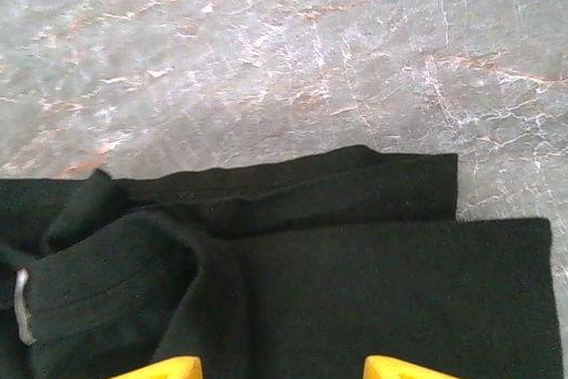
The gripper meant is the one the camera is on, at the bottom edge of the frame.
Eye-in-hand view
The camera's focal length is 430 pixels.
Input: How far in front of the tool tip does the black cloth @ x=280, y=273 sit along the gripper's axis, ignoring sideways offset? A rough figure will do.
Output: Still 7 cm.
